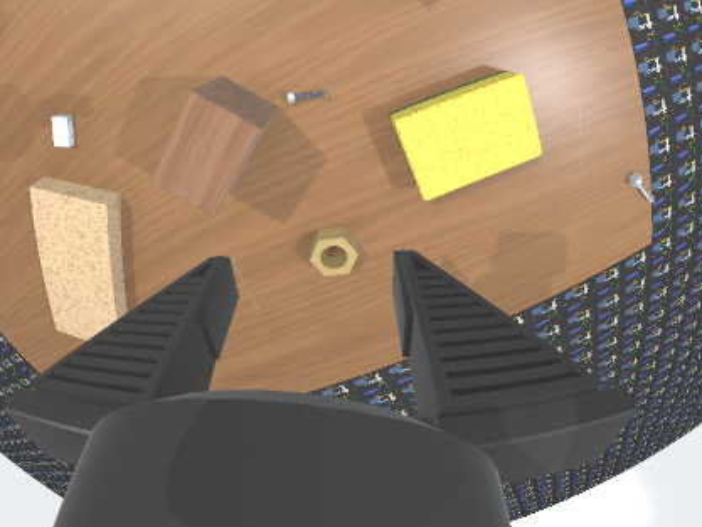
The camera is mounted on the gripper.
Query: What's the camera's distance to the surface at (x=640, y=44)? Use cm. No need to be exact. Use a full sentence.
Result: The estimated depth of the surface at (x=640, y=44) from the camera is 96 cm.
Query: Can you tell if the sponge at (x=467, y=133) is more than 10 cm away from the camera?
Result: Yes
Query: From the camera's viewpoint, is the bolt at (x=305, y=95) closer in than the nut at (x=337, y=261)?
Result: Yes
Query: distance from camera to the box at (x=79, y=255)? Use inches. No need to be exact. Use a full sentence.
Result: Measured from the camera, the box at (x=79, y=255) is 13 in away.
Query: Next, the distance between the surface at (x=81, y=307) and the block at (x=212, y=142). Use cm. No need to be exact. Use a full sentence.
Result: The surface at (x=81, y=307) and the block at (x=212, y=142) are 29 cm apart.
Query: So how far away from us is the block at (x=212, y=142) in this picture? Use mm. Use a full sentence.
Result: The distance from the camera to the block at (x=212, y=142) is 228 mm.
